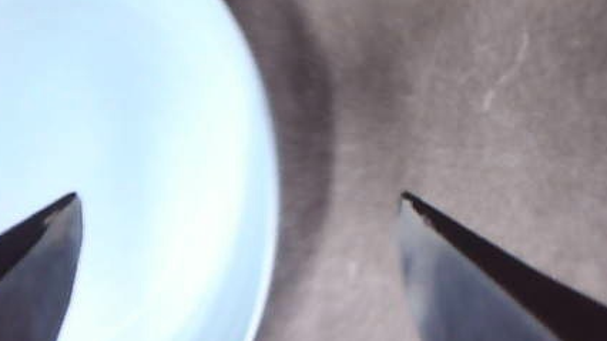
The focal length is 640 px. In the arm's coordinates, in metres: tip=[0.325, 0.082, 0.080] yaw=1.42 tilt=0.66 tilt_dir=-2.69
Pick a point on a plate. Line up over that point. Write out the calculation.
Plate: at (34, 52)
Spot straight below the gripper: (332, 202)
Gap right in the image: about -0.118 m
Gap up in the image: about 0.055 m
Image right, in the arm's axes = (cos(yaw), sin(yaw)) = (cos(1.42), sin(1.42)) = (0.150, 0.989)
Image up, in the arm's axes = (-sin(yaw), cos(yaw)) = (-0.989, 0.150)
Move = gap right * image right + gap up * image up = -0.118 * (0.150, 0.989) + 0.055 * (-0.989, 0.150) = (-0.072, -0.108) m
Target = tip + move = (0.325, 0.082) + (-0.072, -0.108) = (0.253, -0.026) m
Distance to move = sqrt((-0.072)^2 + (-0.108)^2) = 0.130 m
Lined up to begin with (within 0.02 m)? 0.130 >= 0.02, so no
